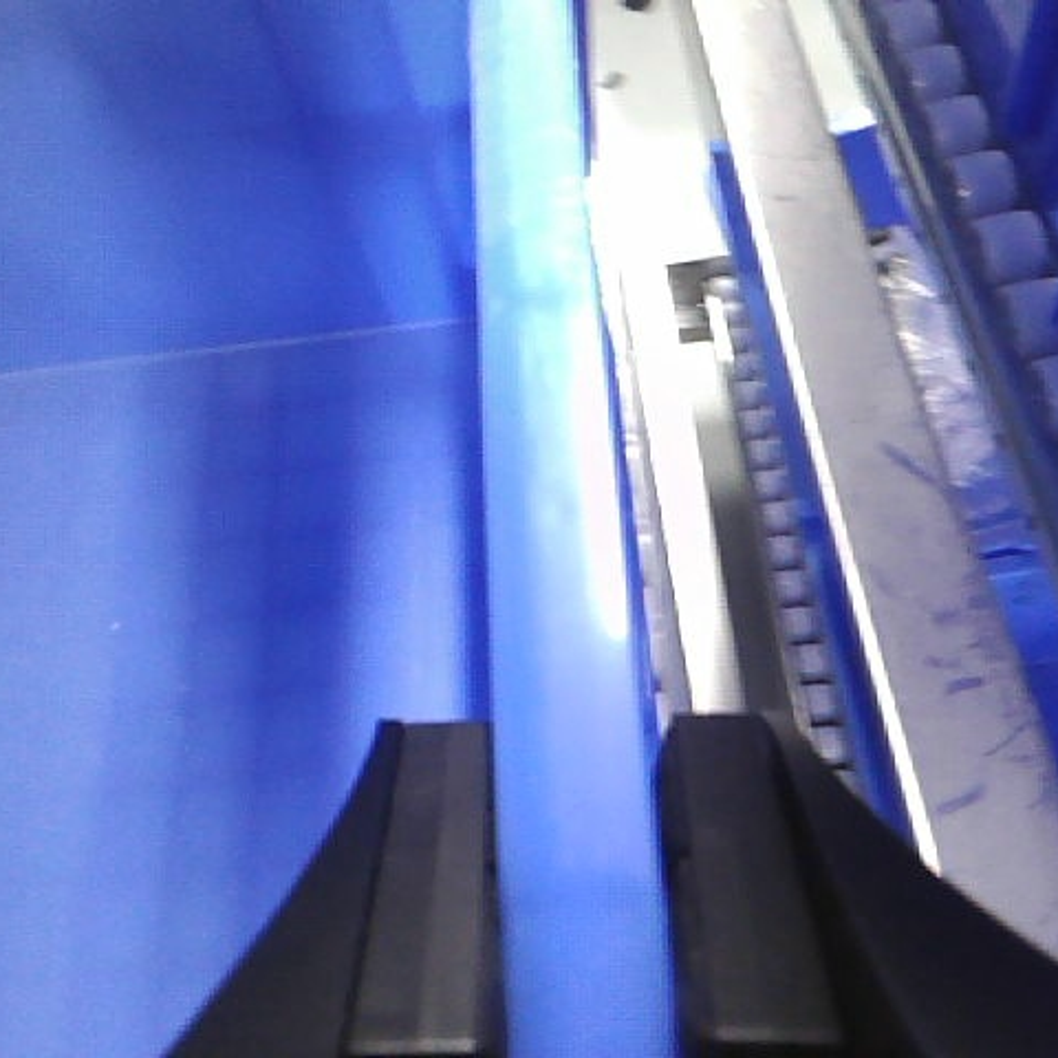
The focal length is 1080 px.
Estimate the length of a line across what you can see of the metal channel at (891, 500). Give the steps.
Actual size ≈ 3.8 cm
Opposite edges: (829, 522), (948, 481)
Size in pixels = √((948 − 829)² + (522 − 481)²) = 126 px
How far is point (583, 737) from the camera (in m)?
0.100
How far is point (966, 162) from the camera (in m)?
0.426
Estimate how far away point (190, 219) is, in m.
0.261
